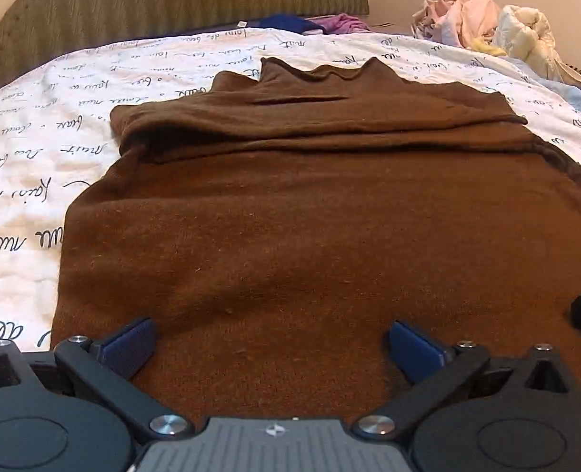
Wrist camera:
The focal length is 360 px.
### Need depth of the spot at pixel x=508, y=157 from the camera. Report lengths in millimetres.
Approximately 270 mm.

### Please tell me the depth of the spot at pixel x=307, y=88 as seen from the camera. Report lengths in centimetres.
Its depth is about 37.0 cm.

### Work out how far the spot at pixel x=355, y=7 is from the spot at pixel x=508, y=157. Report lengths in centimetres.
Estimated: 200.7 cm.

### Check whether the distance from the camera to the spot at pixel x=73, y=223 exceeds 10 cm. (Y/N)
Y

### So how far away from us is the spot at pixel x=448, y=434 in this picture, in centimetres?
Maybe 5.5 cm.

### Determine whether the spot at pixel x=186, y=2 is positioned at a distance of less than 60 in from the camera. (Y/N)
Y

